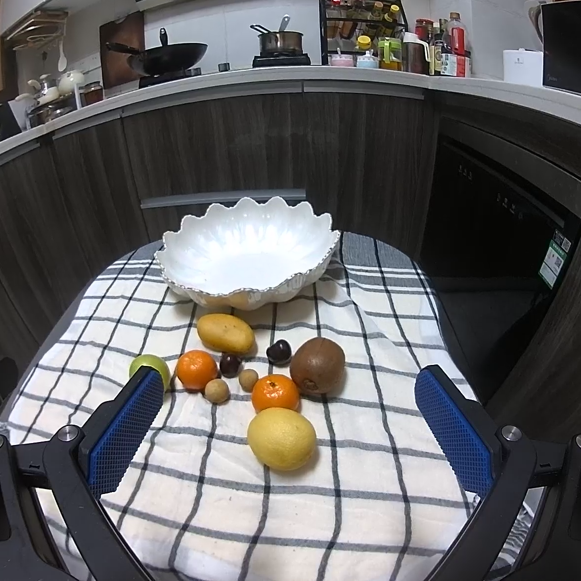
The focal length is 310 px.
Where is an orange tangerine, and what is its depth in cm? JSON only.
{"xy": [197, 370], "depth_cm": 30.6}
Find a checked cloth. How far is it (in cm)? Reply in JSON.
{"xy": [383, 507], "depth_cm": 20.0}
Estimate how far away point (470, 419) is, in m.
0.068
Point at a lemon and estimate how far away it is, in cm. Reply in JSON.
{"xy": [281, 439], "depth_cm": 22.1}
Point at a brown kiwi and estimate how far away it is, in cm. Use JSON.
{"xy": [317, 365], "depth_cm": 28.8}
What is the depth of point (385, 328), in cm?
38.2
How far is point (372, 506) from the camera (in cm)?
20.3
